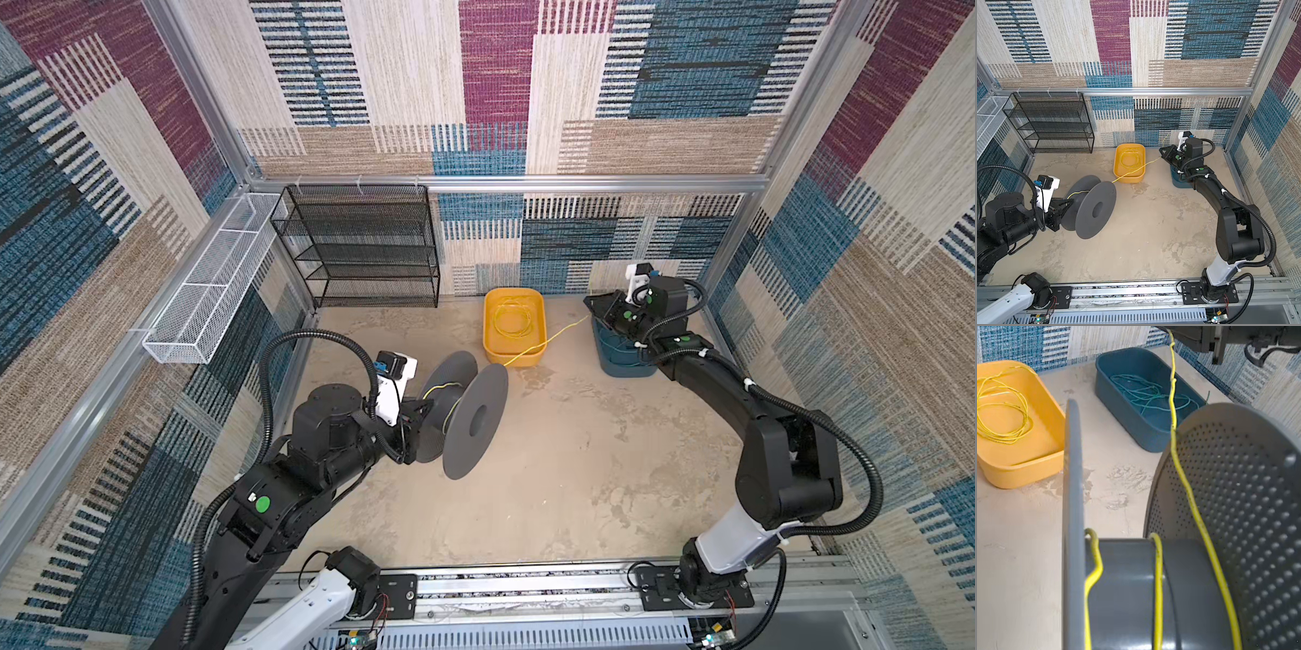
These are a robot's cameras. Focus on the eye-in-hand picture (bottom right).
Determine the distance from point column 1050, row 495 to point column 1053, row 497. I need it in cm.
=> roughly 0.7 cm
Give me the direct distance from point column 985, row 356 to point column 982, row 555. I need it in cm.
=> That's roughly 40.8 cm.
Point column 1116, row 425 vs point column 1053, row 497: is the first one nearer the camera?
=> no
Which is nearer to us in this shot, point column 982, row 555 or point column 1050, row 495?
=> It's point column 982, row 555.
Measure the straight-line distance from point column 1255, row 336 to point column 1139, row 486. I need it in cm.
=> roughly 28.2 cm
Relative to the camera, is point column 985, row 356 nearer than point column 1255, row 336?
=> no
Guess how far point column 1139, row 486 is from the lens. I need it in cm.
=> The camera is 59.1 cm from point column 1139, row 486.
